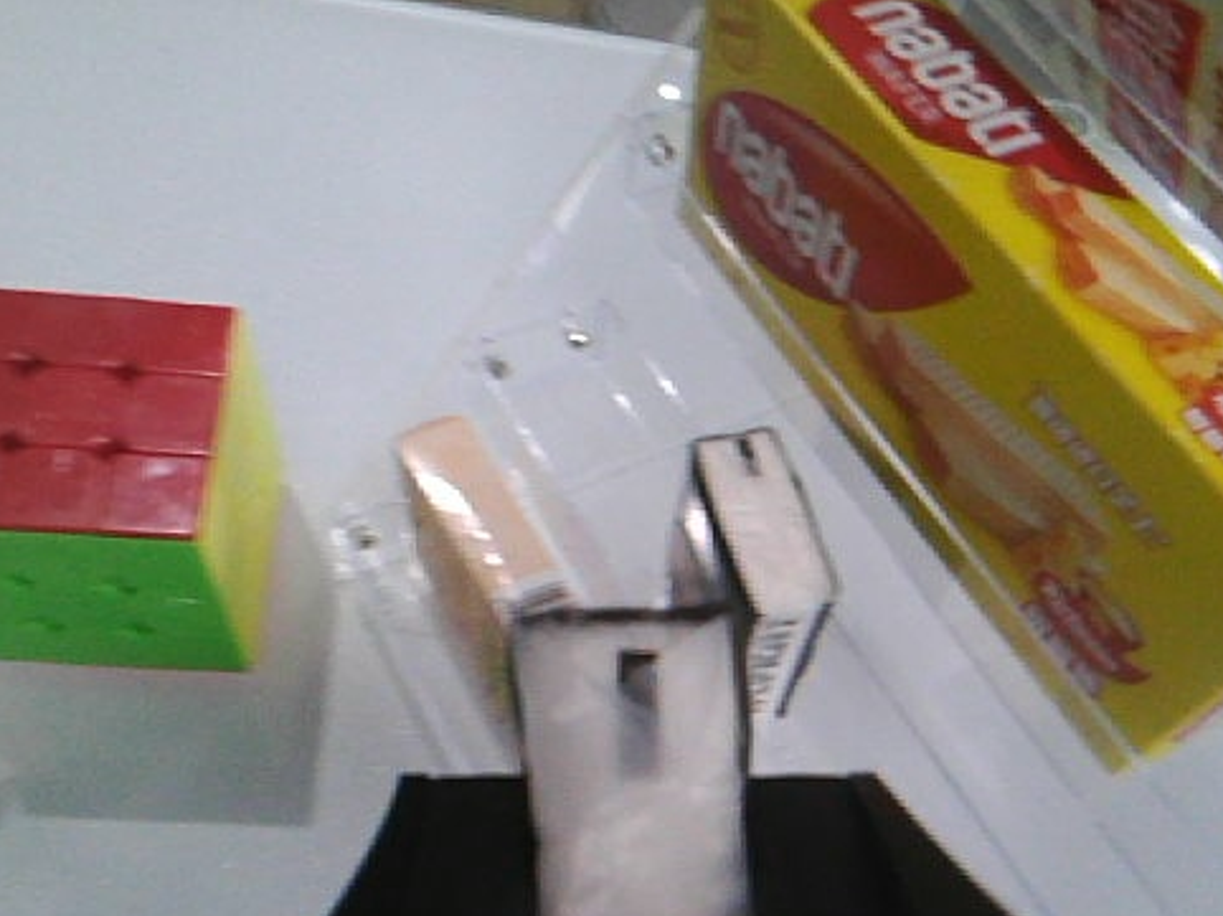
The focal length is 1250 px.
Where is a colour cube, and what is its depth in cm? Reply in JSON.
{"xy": [85, 488], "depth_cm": 36.8}
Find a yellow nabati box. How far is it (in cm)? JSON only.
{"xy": [1168, 501], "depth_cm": 24.3}
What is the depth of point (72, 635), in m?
0.415
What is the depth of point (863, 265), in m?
0.300
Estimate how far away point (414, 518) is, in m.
0.416
